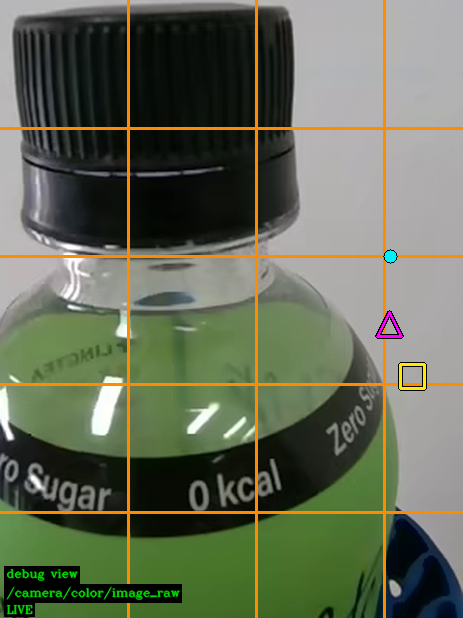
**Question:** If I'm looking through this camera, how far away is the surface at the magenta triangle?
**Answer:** 22.5 centimetres

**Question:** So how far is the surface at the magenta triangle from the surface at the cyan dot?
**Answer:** 2.5 centimetres

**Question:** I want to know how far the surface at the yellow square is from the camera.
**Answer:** 22.9 centimetres

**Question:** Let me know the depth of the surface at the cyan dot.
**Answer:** 21.5 centimetres

